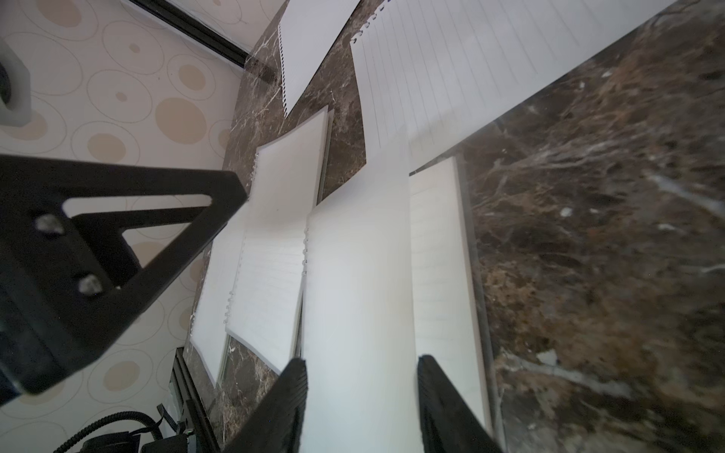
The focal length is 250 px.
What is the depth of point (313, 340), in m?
0.219
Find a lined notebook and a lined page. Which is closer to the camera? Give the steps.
Lined notebook: pixel (451, 60), depth ~ 17.1 cm
Lined page: pixel (444, 304), depth ~ 14.0 cm
Comparison: 14.0 < 17.1
Closer to the camera: lined page
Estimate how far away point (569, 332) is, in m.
0.102
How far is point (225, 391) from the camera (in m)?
0.347
